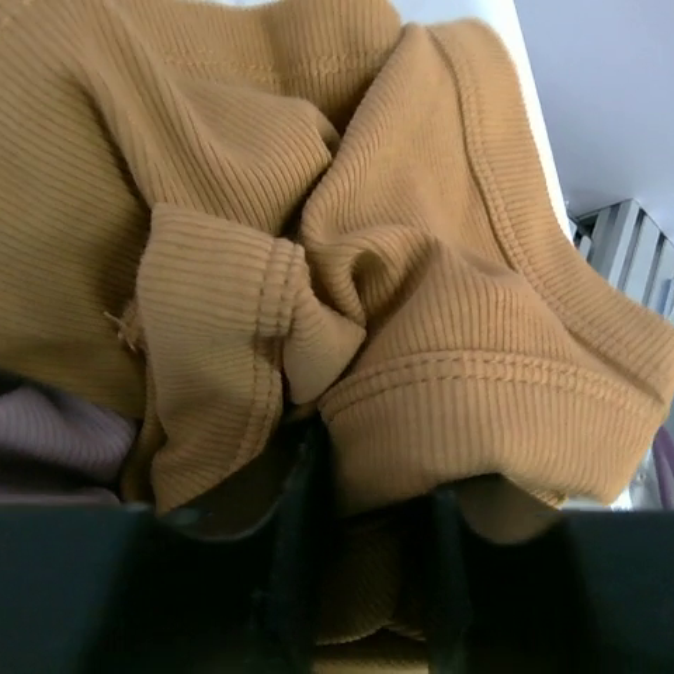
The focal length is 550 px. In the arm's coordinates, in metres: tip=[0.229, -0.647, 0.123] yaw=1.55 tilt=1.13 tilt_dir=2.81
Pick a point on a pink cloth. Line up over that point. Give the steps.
Pink cloth: at (10, 441)
Going straight down, the gripper lands at: (372, 413)
Gap right in the picture ≈ -0.082 m
Gap up in the picture ≈ -0.009 m
Picture right, in the arm's axes = (cos(yaw), sin(yaw)) = (cos(1.55), sin(1.55)) = (0.021, 1.000)
Picture up, in the arm's axes = (-sin(yaw), cos(yaw)) = (-1.000, 0.021)
Move = gap right × picture right + gap up × picture up = -0.082 × (0.021, 1.000) + (-0.009) × (-1.000, 0.021) = (0.007, -0.082) m
New position = tip + move = (0.229, -0.647) + (0.007, -0.082) = (0.236, -0.729) m
Distance to move = √(0.007² + (-0.082)²) = 0.082 m
Lined up already (within 0.02 m)? 0.082 ≥ 0.02, so no
